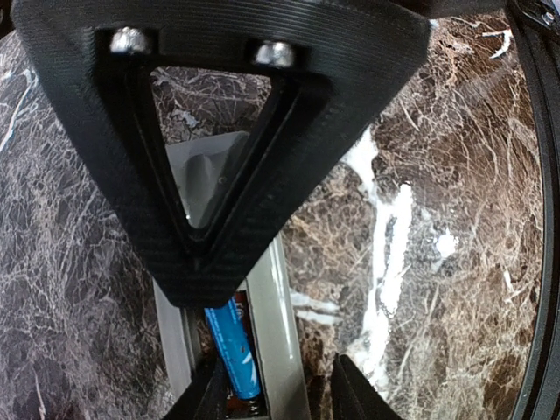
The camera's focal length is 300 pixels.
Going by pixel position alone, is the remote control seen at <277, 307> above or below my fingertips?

The remote control seen at <277, 307> appears above the fingertips in the photo.

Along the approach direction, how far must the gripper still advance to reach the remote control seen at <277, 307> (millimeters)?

11 millimeters in the pointing direction.

